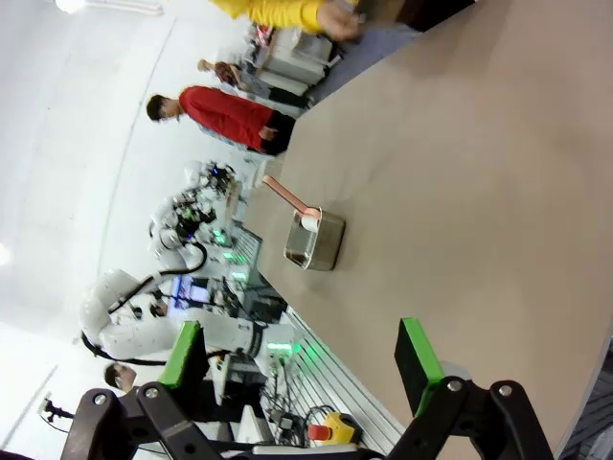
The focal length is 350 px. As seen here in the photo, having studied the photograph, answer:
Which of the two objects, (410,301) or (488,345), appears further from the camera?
(410,301)

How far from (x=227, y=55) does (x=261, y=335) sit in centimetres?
470.4

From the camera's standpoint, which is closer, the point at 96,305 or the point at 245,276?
the point at 96,305

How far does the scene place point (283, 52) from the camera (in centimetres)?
374.5

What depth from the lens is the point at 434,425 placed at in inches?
3.09

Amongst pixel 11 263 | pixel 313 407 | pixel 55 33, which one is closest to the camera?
pixel 313 407

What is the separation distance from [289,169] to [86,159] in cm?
435.0

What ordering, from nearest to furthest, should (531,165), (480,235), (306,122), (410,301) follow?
(531,165), (480,235), (410,301), (306,122)

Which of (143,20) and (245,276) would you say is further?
(143,20)

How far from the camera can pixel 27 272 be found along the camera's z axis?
405.2cm

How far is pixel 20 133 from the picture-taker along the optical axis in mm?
3648

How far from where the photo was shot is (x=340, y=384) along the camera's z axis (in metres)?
0.811

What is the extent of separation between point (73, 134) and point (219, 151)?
2.227m

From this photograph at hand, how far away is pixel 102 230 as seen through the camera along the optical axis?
4461 millimetres

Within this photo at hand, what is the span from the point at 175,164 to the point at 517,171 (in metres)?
4.952

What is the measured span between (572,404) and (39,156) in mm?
5600

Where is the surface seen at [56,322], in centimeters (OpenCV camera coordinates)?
(-394.9, 134.1, 435.4)

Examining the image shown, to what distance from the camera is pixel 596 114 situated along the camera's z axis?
8.70 inches

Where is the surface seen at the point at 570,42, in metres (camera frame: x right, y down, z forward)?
(0.276, -0.204, 0.246)

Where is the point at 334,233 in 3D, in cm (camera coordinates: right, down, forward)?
(5.1, -0.7, 65.1)

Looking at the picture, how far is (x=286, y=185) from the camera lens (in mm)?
1169

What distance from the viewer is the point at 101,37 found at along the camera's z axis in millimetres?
3818

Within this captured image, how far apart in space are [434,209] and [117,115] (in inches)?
197.22
